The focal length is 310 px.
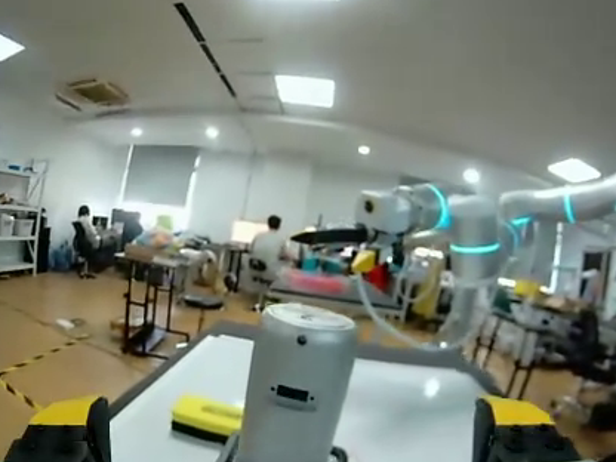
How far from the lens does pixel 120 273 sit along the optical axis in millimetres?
4719

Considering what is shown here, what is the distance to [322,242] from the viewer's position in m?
0.566

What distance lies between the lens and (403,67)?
242.2 centimetres

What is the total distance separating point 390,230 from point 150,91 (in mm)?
3891

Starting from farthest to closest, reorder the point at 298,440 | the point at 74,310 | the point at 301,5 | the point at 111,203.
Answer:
the point at 111,203, the point at 74,310, the point at 301,5, the point at 298,440

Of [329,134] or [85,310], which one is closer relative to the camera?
[85,310]

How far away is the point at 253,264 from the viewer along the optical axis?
431.9cm

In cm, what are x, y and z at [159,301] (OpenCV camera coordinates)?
(-172.3, 78.4, 327.8)

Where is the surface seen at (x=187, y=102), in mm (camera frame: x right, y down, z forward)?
(-1574, -1751, 3734)

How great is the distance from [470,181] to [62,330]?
5.695m

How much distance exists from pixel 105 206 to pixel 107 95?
234.4cm

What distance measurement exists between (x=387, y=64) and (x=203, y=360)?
273.4 centimetres

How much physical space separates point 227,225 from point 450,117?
3.615 meters

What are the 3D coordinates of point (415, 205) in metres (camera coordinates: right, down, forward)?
(0.198, -0.051, 0.557)

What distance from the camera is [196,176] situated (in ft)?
16.074

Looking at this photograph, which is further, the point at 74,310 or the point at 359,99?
the point at 359,99

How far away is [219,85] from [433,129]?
8.416 feet

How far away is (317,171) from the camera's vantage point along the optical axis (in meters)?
5.143

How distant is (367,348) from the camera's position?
2.407ft

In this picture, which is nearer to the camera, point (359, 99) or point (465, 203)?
point (465, 203)

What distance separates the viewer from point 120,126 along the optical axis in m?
4.163

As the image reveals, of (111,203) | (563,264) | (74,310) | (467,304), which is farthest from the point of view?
(111,203)

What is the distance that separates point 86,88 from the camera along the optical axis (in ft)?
9.691
